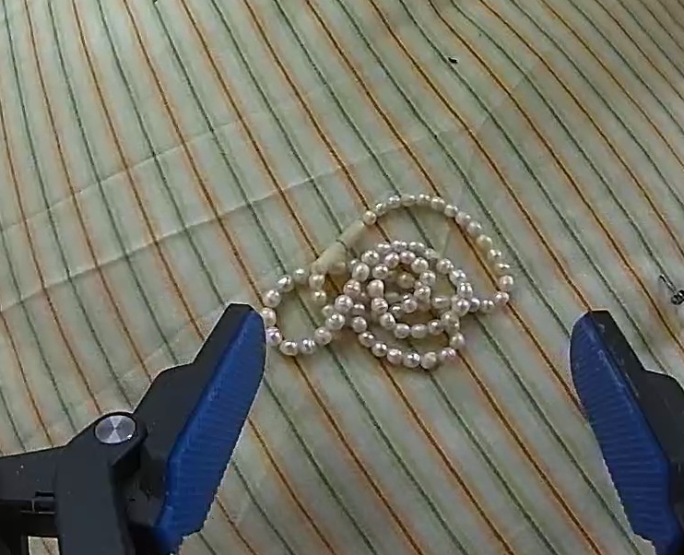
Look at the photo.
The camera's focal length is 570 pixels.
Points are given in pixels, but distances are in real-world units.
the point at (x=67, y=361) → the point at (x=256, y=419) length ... 5.6 cm
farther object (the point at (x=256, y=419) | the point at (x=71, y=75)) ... the point at (x=71, y=75)
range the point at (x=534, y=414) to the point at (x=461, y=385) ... 2.1 cm
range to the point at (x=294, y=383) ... 14.4 cm
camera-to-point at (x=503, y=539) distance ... 13.3 cm
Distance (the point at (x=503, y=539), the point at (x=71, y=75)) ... 18.9 cm
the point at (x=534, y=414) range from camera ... 14.1 cm
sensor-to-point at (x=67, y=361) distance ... 14.5 cm
